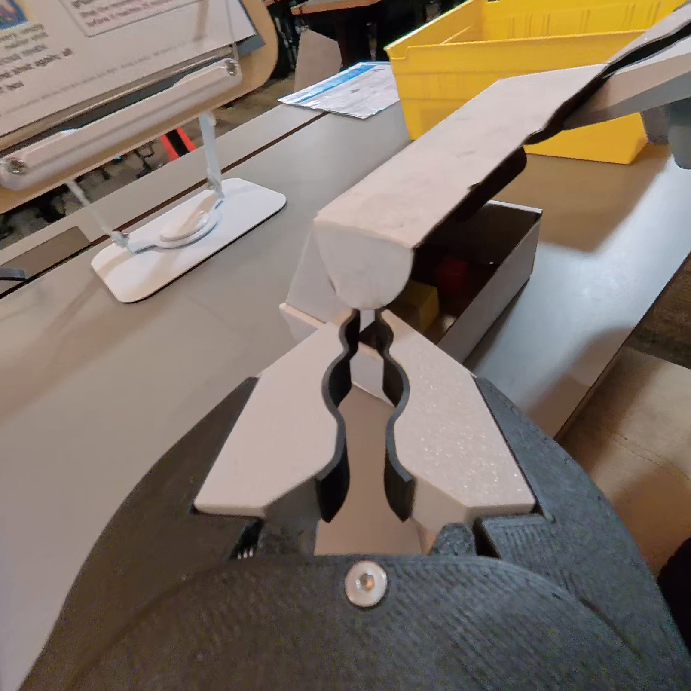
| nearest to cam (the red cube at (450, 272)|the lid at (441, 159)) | lid |
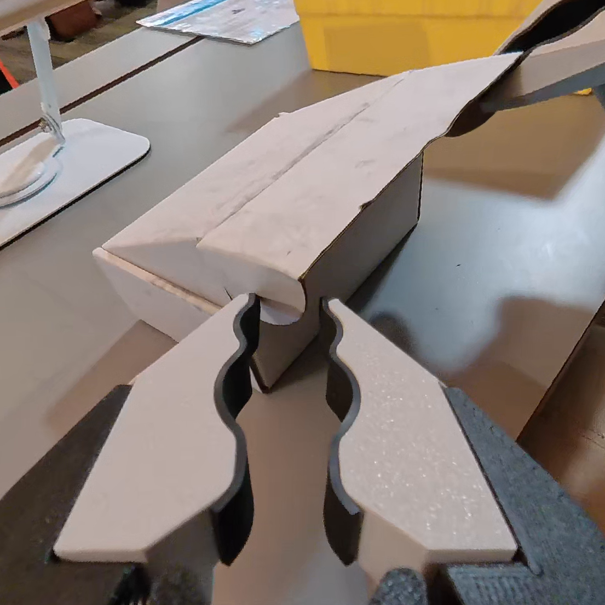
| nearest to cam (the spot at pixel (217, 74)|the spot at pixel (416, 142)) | spot at pixel (416, 142) |
